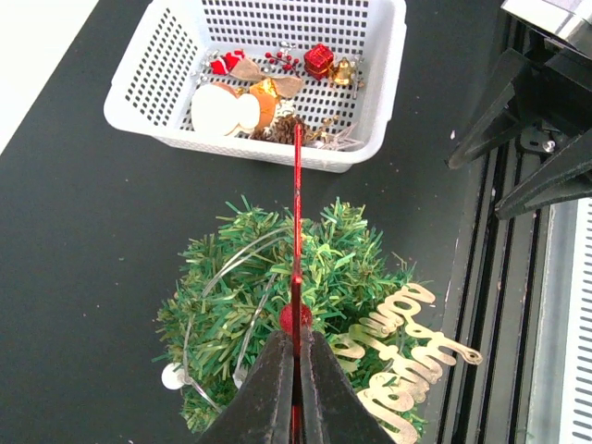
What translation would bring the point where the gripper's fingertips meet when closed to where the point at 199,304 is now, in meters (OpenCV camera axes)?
(-0.055, 0.012, 0.107)

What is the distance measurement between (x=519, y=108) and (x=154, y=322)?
1.456 ft

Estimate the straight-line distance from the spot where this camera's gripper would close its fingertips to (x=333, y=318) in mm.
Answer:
116

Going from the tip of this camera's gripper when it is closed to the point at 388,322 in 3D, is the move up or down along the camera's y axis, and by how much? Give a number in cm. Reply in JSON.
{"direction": "down", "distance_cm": 2.3}

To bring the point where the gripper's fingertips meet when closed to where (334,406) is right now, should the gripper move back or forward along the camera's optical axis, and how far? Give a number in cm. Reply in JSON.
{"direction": "back", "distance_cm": 3.8}

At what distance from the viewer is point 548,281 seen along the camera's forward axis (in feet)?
1.40

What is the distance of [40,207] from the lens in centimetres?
53.3

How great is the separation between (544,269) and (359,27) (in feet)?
1.32

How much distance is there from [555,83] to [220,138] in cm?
31.6

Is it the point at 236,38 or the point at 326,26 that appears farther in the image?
the point at 236,38

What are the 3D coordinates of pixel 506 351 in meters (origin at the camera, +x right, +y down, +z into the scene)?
(0.236, 0.143, 0.407)

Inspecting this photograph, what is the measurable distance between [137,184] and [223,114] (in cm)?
16.4

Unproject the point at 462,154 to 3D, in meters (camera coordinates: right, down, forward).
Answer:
(0.117, -0.049, 0.255)

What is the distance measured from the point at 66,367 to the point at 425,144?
1.816 ft

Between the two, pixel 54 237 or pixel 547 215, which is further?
pixel 54 237

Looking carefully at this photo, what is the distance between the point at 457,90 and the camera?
1.735 feet

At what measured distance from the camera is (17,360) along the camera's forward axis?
1.511 ft

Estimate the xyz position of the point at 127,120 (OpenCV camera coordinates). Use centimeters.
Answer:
(-21.3, -13.0, 45.2)

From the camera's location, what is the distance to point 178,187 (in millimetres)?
521

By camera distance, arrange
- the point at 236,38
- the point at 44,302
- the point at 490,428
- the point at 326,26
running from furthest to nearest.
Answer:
the point at 236,38
the point at 326,26
the point at 44,302
the point at 490,428

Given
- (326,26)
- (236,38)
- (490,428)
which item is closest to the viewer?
(490,428)

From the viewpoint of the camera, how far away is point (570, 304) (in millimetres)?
415

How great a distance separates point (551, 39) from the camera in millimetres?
219

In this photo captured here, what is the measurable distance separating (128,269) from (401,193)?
1.246 ft

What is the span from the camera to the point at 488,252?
0.45 m

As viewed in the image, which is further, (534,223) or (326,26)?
(326,26)

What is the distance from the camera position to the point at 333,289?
209 mm
